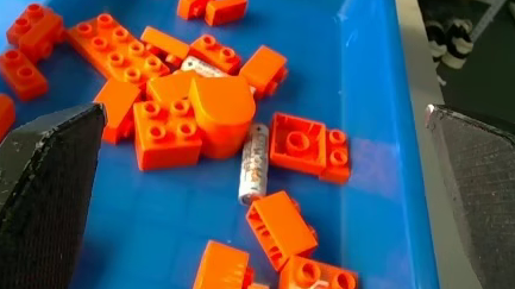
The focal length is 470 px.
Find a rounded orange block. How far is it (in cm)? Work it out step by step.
Position in the image: (223, 102)
Edge pixels: (222, 78), (225, 157)
Size in pixels = √((225 - 222)² + (157 - 78)²) = 79 px
Physical size ≈ 4.1 cm
Depth = focal length × physical size / size in pixels = 470 × 4.1 / 79 = 24.4 cm
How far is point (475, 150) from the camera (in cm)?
8.2
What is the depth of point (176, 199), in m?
0.227
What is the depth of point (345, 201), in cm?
24.3
